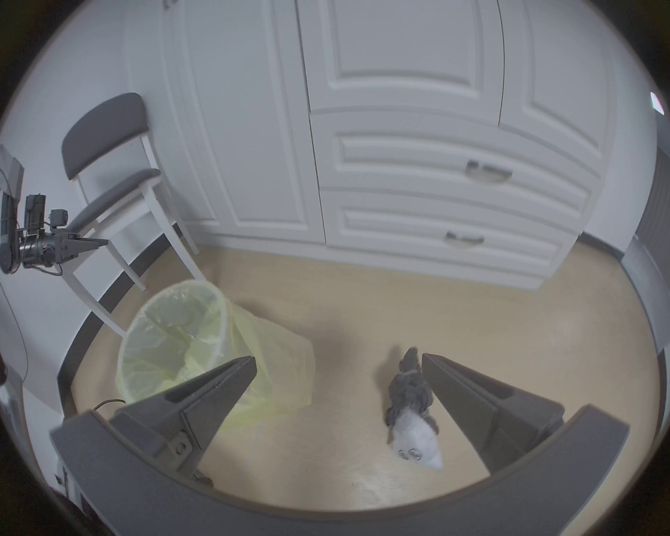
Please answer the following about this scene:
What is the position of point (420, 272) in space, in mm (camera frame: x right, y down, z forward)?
(280, 12, 559)

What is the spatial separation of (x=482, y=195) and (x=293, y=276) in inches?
23.00

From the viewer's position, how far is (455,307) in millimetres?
462

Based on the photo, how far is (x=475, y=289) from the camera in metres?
0.50

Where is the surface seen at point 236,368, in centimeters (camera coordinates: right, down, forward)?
(-4.6, 4.6, 7.1)

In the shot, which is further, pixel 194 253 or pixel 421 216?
pixel 194 253

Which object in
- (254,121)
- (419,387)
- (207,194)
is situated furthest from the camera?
(207,194)

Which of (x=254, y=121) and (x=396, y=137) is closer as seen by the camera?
(x=396, y=137)

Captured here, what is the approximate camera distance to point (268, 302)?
53.2 centimetres

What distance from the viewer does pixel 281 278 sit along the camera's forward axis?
60.0 centimetres

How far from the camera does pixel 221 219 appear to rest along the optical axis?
0.63m

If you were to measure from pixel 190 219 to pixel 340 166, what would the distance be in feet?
2.42

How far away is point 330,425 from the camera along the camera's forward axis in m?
0.29

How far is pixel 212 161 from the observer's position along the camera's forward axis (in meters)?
0.45

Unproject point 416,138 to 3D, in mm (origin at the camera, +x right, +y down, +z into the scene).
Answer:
(165, -263, 297)

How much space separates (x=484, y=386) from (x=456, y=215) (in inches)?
17.67

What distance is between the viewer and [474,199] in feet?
1.12

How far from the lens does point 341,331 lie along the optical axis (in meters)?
0.45

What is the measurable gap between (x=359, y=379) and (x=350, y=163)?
1.593ft

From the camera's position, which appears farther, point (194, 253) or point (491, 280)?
point (194, 253)

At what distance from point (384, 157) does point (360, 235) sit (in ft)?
0.75

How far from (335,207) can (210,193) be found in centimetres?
47.2

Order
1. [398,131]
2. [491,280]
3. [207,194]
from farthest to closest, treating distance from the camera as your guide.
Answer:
[207,194], [491,280], [398,131]
